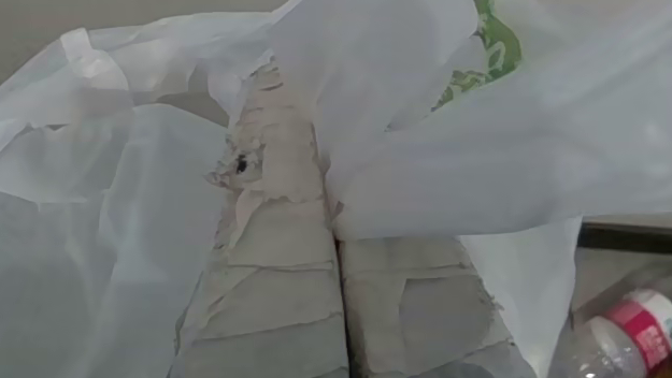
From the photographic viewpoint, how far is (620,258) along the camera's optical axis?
801mm

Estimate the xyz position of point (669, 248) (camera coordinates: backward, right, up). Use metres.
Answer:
(-0.800, 0.356, -0.062)

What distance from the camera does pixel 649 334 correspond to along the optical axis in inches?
27.91

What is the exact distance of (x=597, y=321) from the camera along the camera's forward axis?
0.74 meters

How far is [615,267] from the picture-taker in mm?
797

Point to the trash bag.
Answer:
(51, 266)

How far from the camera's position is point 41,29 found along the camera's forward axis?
47.6cm

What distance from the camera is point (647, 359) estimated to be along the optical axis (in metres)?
0.71

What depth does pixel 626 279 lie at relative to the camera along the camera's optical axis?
2.590 feet

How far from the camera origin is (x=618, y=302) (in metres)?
0.75
